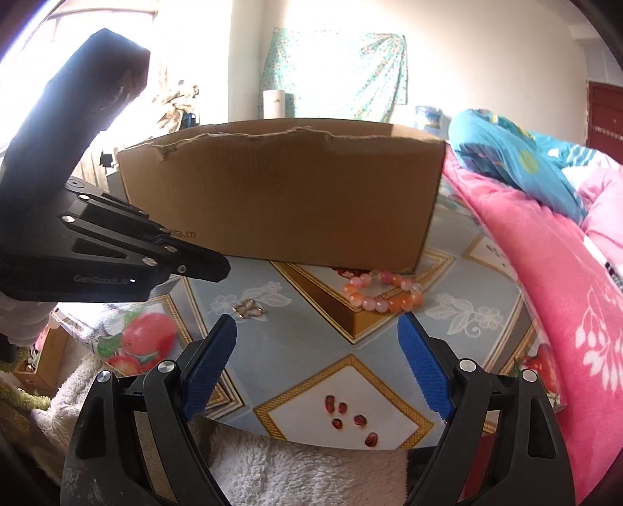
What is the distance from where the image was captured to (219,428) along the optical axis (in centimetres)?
10.0

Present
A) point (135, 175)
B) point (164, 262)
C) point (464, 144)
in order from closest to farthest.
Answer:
point (164, 262) → point (135, 175) → point (464, 144)

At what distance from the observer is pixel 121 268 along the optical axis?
0.068 metres

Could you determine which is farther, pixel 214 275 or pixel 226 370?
pixel 214 275

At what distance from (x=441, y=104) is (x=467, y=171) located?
5.814 ft

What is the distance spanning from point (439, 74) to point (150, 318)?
2409mm

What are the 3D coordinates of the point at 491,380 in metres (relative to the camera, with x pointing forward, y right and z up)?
(0.061, 0.063, -0.045)

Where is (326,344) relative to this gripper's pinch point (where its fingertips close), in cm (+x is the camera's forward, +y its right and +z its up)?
(1.6, 0.4, -1.9)

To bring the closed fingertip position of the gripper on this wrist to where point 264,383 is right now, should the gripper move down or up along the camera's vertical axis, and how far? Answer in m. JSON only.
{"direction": "down", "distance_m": 0.036}

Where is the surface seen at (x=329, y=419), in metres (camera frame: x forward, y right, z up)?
(0.105, 0.006, -0.086)

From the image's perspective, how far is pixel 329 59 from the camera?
159.4 centimetres

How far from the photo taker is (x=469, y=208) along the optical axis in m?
0.299

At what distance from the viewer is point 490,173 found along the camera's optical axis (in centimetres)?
43.7

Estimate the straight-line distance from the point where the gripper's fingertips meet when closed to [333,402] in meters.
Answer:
0.046

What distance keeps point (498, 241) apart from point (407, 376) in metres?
0.249

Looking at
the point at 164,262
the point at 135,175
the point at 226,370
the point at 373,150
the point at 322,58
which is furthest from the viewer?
the point at 322,58

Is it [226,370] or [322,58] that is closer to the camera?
[226,370]

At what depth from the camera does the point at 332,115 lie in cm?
190.3

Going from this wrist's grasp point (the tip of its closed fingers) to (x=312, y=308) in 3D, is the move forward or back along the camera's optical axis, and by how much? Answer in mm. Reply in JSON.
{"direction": "forward", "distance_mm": 41}

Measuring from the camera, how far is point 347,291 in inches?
7.19

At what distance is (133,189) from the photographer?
0.189 meters

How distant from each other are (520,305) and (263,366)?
0.198 m

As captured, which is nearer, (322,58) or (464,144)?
(464,144)

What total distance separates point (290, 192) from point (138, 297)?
0.129 m

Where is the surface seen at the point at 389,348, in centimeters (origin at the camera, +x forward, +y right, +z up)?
(14.1, 4.6, -5.9)

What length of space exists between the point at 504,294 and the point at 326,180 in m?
0.173

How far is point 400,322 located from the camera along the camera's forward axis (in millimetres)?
112
